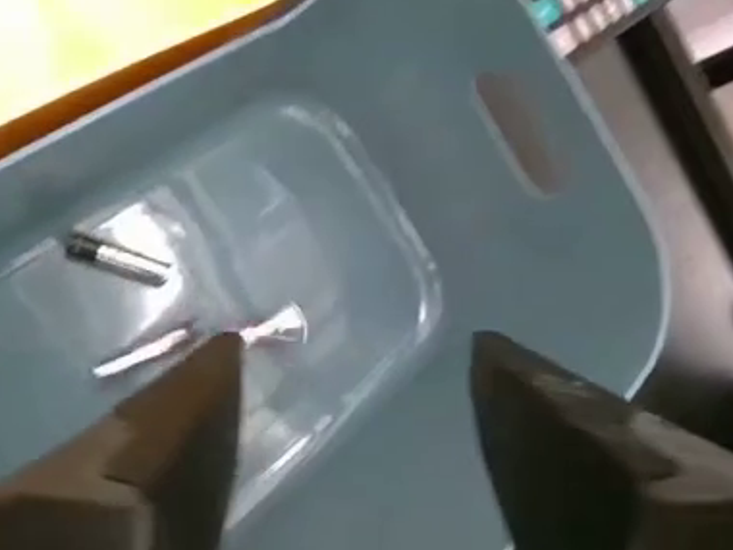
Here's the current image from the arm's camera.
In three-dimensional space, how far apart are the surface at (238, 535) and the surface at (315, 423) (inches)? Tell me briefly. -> Roughly 2.3 inches.
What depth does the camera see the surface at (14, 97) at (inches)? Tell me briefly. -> Maybe 9.2 inches.
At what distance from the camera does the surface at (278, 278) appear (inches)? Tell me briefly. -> It's 11.5 inches away.
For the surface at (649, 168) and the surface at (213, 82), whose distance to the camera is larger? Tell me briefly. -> The surface at (649, 168) is the farther one.
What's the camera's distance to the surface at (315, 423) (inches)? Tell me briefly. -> It's 11.5 inches away.
